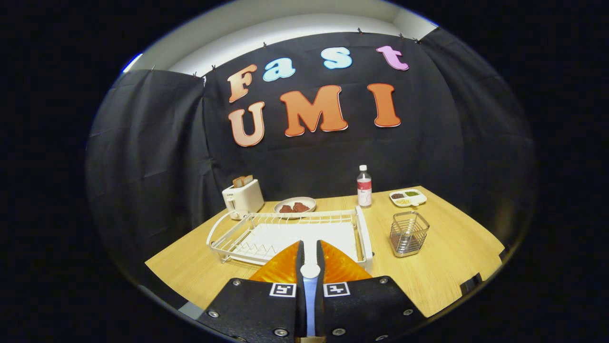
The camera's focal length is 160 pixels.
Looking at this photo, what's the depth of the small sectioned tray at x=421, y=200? ~49.0 centimetres.
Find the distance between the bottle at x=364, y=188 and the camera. ~55.6 centimetres.
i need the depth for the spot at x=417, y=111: ~61.1 centimetres.
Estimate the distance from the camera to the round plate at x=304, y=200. ~72.4 centimetres.
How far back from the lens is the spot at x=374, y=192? ~78.1 centimetres.
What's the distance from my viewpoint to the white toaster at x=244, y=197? ~58.2 centimetres.
